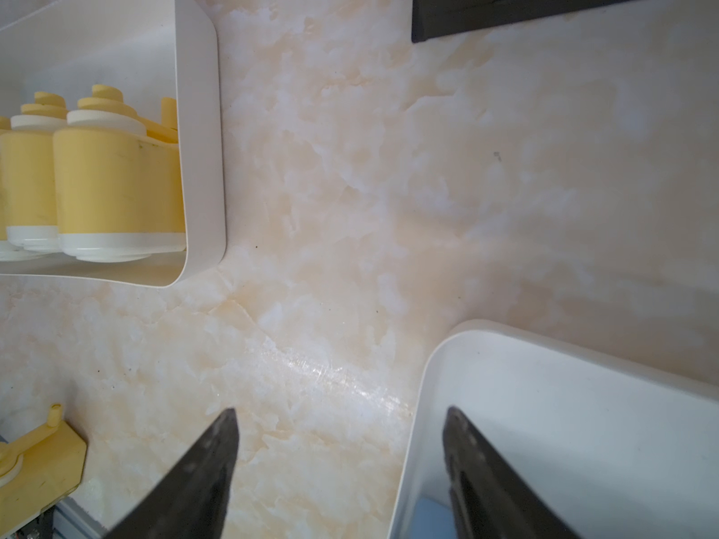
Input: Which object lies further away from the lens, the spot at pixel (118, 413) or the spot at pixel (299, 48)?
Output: spot at pixel (118, 413)
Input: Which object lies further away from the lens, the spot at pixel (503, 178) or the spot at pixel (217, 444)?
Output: spot at pixel (503, 178)
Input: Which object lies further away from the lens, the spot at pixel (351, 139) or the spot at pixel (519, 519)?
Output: spot at pixel (351, 139)
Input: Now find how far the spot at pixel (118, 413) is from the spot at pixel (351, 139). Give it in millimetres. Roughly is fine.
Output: 317
